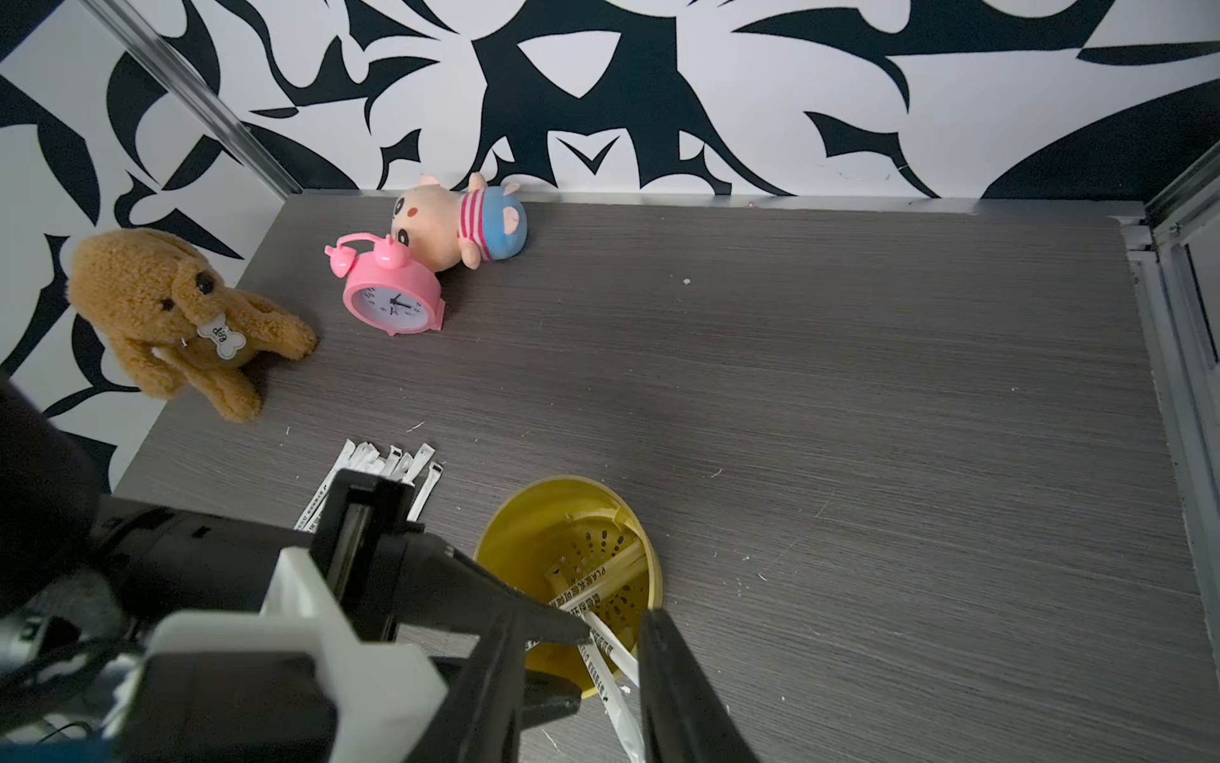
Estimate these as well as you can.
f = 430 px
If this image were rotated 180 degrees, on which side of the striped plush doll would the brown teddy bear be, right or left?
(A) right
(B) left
(A) right

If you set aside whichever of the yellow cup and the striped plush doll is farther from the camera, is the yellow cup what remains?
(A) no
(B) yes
(B) yes

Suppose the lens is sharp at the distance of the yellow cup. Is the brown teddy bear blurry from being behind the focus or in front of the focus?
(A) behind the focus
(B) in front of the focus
(A) behind the focus

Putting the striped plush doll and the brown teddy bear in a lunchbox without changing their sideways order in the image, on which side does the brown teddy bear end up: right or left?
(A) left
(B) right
(A) left

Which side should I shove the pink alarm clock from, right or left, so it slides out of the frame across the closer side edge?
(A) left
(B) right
(B) right

